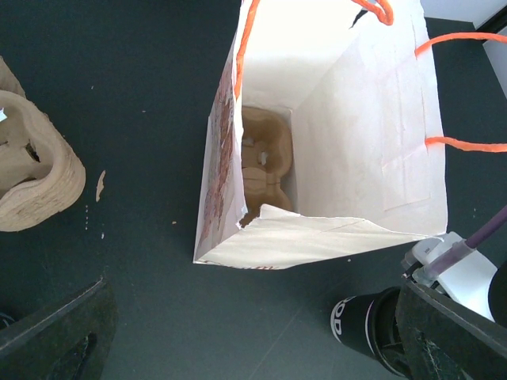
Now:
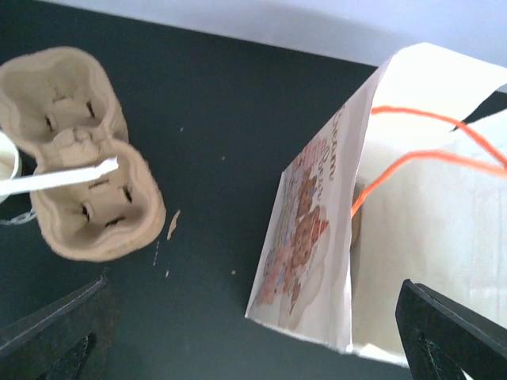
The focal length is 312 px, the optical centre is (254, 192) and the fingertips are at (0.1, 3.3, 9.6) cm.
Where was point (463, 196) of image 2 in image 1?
[369, 86]
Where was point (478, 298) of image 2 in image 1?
[388, 171]
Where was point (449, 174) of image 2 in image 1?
[356, 71]
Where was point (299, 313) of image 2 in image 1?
[223, 223]
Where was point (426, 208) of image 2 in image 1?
[341, 111]
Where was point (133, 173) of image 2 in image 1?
[29, 125]
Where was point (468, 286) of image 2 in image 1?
[380, 165]
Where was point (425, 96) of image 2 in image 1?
out of view
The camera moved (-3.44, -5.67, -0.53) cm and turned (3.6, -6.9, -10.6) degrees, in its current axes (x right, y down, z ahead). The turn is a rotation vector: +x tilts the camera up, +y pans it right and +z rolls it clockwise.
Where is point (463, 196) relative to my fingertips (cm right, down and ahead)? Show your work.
Same point in image 1: (369, 86)
Lens distortion: small
With the camera's turn undone = (369, 86) rotated by (-3.6, 6.9, 10.6) degrees = (428, 129)
Disparity in y = 129 - 196 = -67 px
Pixels from centre = 129 - 192 = -63 px
Depth = (focal length · move down - pixels from centre · move ahead) / disparity = (312 · (-5.67) - (-63) · (-0.53)) / (-67) = (-1769.04 - 33.39) / (-67) = -1802.43 / (-67) = 26.9 cm
Right of the camera ≈ 18.3 cm
Down from the camera ≈ 0.4 cm
Offset = (right, down, depth) - fingertips = (18.3, 0.4, 26.9) - (0.1, 3.3, 9.6) = (18.2, -2.9, 17.3) cm
If I closed now, would that point be between the fingertips? no
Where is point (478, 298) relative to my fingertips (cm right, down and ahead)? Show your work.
Same point in image 1: (388, 171)
Lens distortion: small
With the camera's turn undone = (388, 171) rotated by (-3.6, 6.9, 10.6) degrees = (435, 220)
Disparity in y = 220 - 298 = -78 px
Pixels from centre = 220 - 192 = 28 px
Depth = (focal length · move down - pixels from centre · move ahead) / disparity = (312 · (-5.67) - 28 · (-0.53)) / (-78) = (-1769.04 - (-14.84)) / (-78) = -1754.2 / (-78) = 22.5 cm
Right of the camera ≈ 16.4 cm
Down from the camera ≈ 7.8 cm
Offset = (right, down, depth) - fingertips = (16.4, 7.8, 22.5) - (0.1, 3.3, 9.6) = (16.3, 4.5, 12.9) cm
If I closed now, would that point be between the fingertips? no
